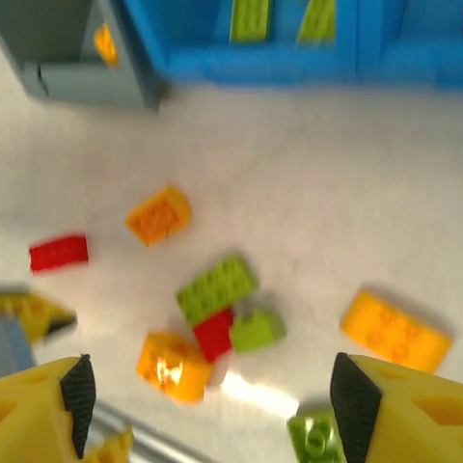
EE-frame vertical error the blue bin at pixel (x=185, y=33) = 0.083 meters up
the orange brick at pixel (x=401, y=340) lateral position vs fingertips = 0.121 meters right
estimated depth of the orange brick at pixel (x=401, y=340) = 0.237 meters
gap fingertips the long green brick at pixel (x=228, y=282) = 0.202 meters
the blue bin at pixel (x=185, y=33) sideways correction = 0.019 meters left
axial distance tip to the blue bin at pixel (x=185, y=33) = 0.281 meters
